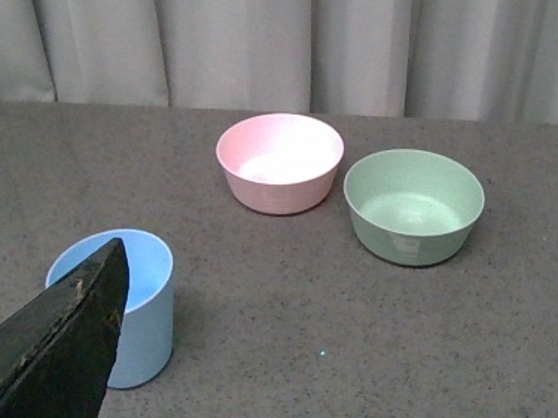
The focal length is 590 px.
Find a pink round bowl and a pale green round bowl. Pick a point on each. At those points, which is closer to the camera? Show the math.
Pink round bowl: pixel (281, 158), depth ~ 61.4 cm
Pale green round bowl: pixel (417, 203), depth ~ 55.2 cm
Depths: 55.2 < 61.4
Answer: pale green round bowl
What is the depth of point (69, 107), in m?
0.719
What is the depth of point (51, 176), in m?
0.599
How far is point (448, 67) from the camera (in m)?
0.705
